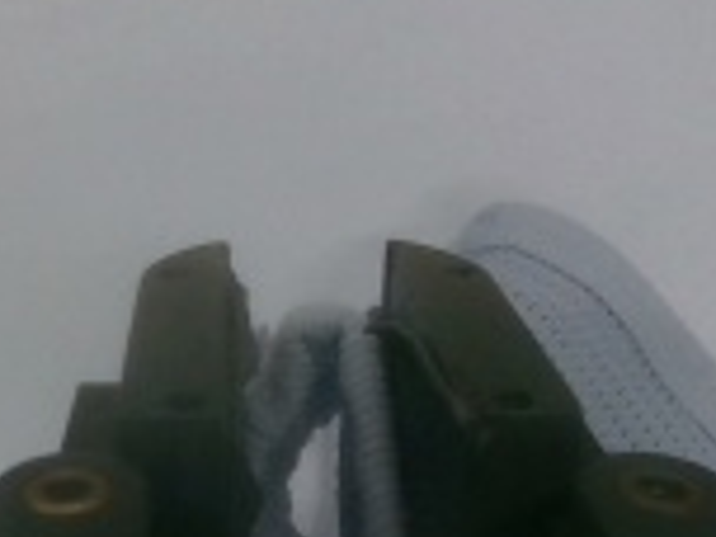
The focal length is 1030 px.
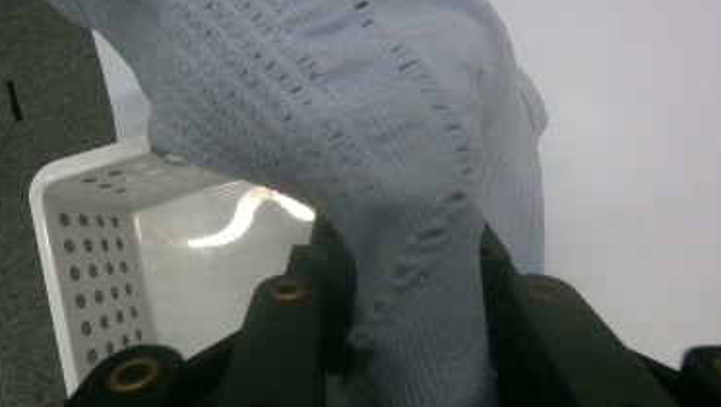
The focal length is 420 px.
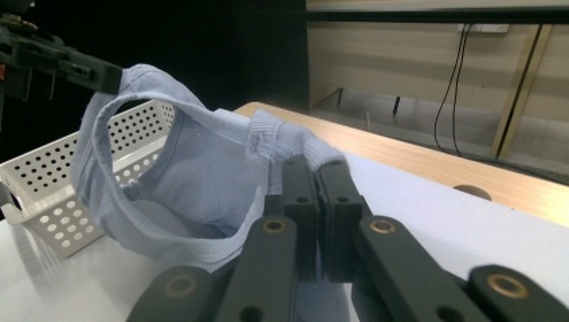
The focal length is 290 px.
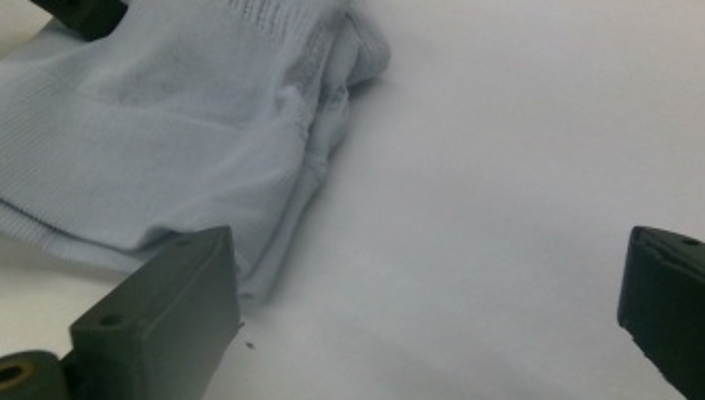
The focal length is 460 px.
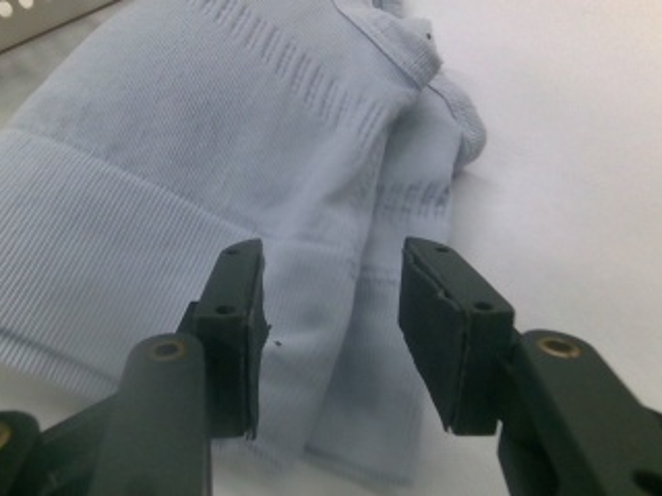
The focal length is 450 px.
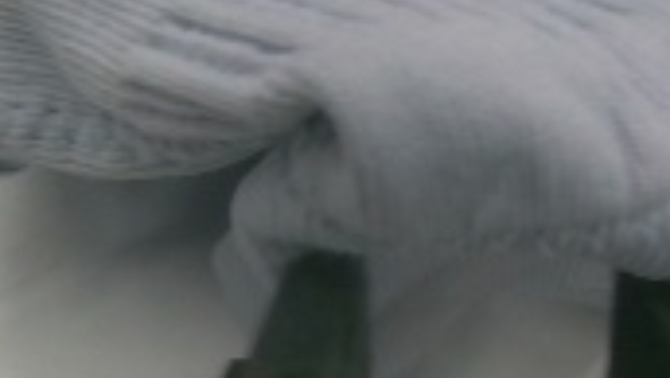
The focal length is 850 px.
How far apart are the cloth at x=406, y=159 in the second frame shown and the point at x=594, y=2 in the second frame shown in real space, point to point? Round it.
The cloth at x=406, y=159 in the second frame shown and the point at x=594, y=2 in the second frame shown sit about 0.34 metres from each other.
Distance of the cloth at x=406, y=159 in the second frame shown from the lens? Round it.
The depth at the cloth at x=406, y=159 in the second frame shown is 0.08 metres.
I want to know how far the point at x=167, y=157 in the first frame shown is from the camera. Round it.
The point at x=167, y=157 in the first frame shown lies at roughly 0.22 metres from the camera.
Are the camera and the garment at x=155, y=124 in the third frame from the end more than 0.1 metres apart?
yes
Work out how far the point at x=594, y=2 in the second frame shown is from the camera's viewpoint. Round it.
From the lens, the point at x=594, y=2 in the second frame shown is about 0.33 metres away.
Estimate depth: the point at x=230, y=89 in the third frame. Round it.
The point at x=230, y=89 in the third frame sits 1.33 metres from the camera.
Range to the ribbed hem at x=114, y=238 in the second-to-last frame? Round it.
The camera is separated from the ribbed hem at x=114, y=238 in the second-to-last frame by 0.12 metres.
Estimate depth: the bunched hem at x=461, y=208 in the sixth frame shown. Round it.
By my estimate, the bunched hem at x=461, y=208 in the sixth frame shown is 0.09 metres from the camera.
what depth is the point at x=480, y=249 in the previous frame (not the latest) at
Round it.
The camera's distance to the point at x=480, y=249 in the previous frame (not the latest) comes out to 0.18 metres.
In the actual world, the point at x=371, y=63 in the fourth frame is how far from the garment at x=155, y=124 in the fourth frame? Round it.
From the point at x=371, y=63 in the fourth frame to the garment at x=155, y=124 in the fourth frame it is 0.10 metres.
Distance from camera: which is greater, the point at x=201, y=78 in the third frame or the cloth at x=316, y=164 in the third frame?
Out of the point at x=201, y=78 in the third frame and the cloth at x=316, y=164 in the third frame, the one further from the camera is the point at x=201, y=78 in the third frame.
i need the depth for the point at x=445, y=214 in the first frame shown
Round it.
The point at x=445, y=214 in the first frame shown is at a depth of 0.23 metres.
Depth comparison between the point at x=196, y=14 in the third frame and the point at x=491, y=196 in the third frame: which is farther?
Of the pair the point at x=196, y=14 in the third frame and the point at x=491, y=196 in the third frame, the one farther out is the point at x=196, y=14 in the third frame.
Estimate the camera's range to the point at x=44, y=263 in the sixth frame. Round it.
The camera is separated from the point at x=44, y=263 in the sixth frame by 0.13 metres.
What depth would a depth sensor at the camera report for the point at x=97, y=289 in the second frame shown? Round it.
The point at x=97, y=289 in the second frame shown sits 0.23 metres from the camera.
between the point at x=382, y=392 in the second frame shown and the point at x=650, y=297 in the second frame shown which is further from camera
Of the point at x=382, y=392 in the second frame shown and the point at x=650, y=297 in the second frame shown, the one sitting further away is the point at x=650, y=297 in the second frame shown.
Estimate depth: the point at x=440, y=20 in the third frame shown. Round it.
The depth at the point at x=440, y=20 in the third frame shown is 0.89 metres.
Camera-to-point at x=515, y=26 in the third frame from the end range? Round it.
Relative to the camera, the point at x=515, y=26 in the third frame from the end sits at a depth of 0.25 metres.
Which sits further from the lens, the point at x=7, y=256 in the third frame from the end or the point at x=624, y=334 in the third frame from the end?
Of the two, the point at x=624, y=334 in the third frame from the end and the point at x=7, y=256 in the third frame from the end, the farther is the point at x=7, y=256 in the third frame from the end.
